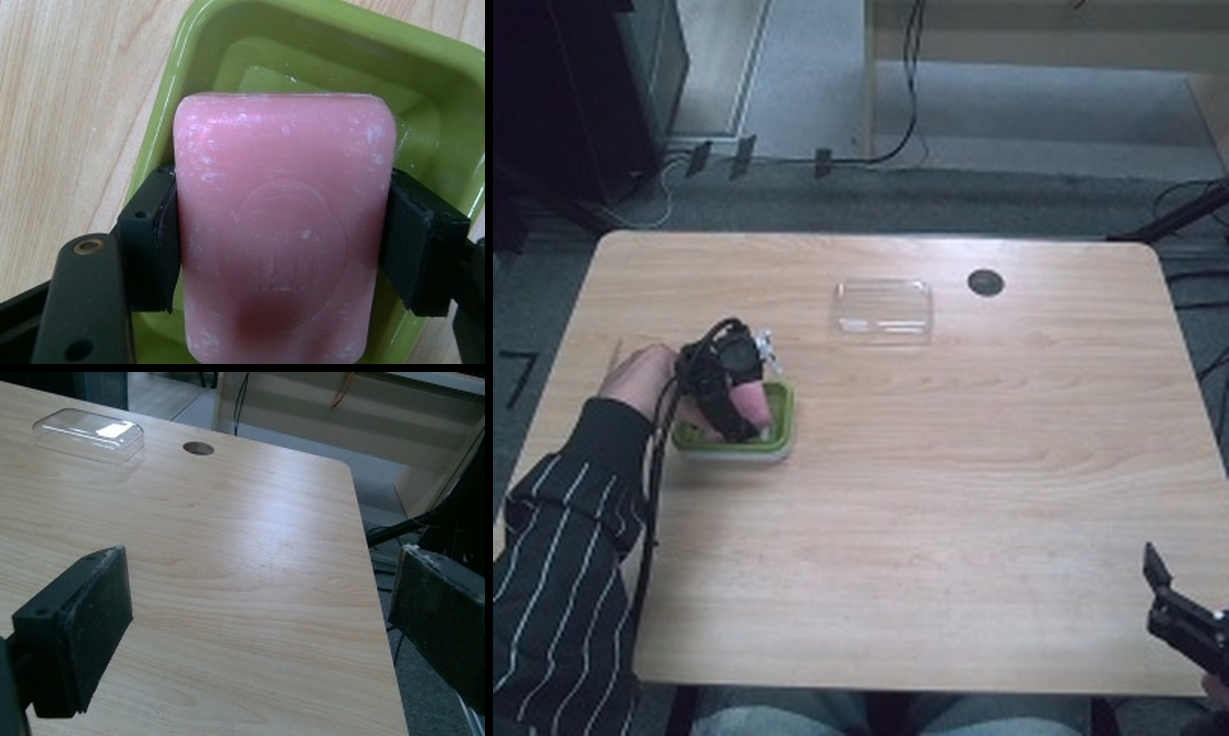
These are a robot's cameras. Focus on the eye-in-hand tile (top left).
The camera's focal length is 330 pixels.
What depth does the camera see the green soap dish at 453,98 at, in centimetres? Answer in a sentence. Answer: Looking through the camera, the green soap dish at 453,98 is about 9.2 cm away.
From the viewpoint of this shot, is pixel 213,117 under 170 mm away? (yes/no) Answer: yes
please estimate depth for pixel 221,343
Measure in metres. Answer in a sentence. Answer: The depth of pixel 221,343 is 0.082 m.
